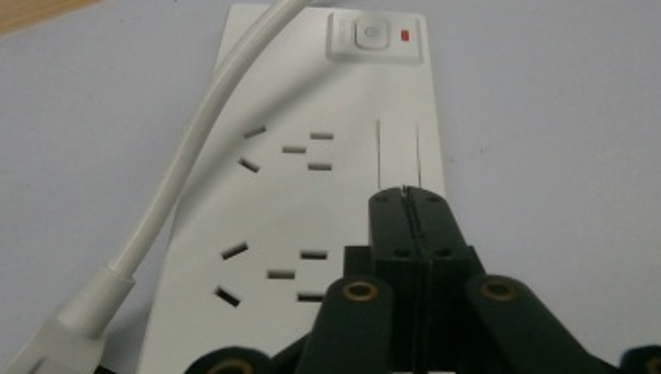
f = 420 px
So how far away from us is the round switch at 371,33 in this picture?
about 0.172 metres
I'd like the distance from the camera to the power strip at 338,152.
about 0.145 metres
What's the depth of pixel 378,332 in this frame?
about 0.061 metres
